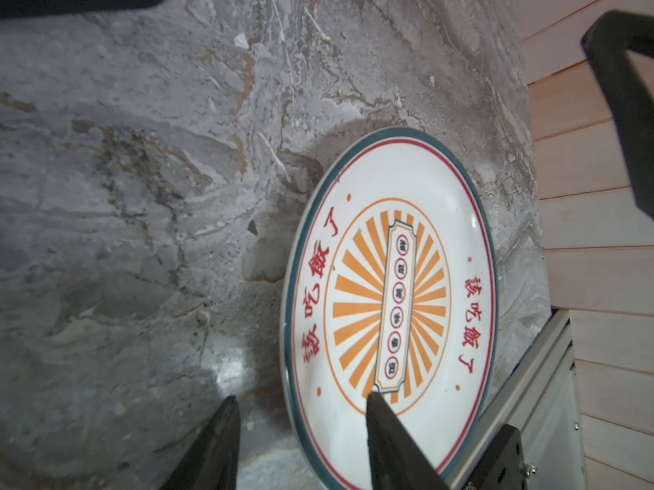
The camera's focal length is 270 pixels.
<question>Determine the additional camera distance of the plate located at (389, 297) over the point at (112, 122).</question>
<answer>0.073 metres.</answer>
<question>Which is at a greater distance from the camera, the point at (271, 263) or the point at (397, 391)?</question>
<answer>The point at (397, 391).</answer>
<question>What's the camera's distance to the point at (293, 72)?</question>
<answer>0.126 metres.</answer>
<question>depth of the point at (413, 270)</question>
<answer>0.168 metres.</answer>
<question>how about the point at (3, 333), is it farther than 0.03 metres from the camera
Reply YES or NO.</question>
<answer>YES.</answer>
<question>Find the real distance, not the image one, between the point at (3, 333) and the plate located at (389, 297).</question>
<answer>0.148 metres.</answer>
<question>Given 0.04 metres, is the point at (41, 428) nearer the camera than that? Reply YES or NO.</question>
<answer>NO.</answer>
